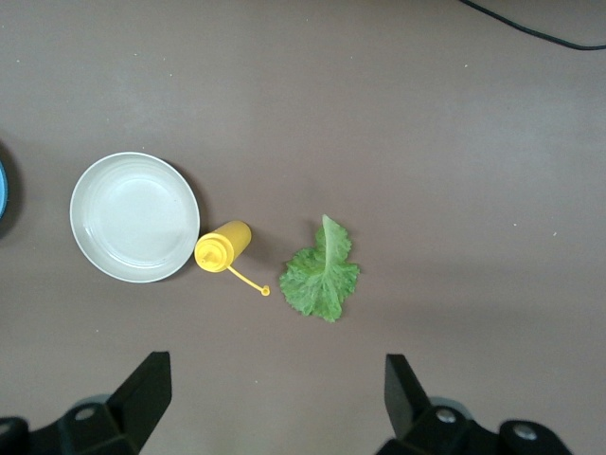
[INFO] camera-to-beige-white plate @ column 134, row 216 distance: 56.9 cm
[INFO] camera-to-yellow squeeze bottle @ column 222, row 246 distance: 42.6 cm
[INFO] camera-to-green lettuce leaf @ column 322, row 275 distance: 55.8 cm
[INFO] width across the green lettuce leaf @ column 322, row 275: 10.7 cm
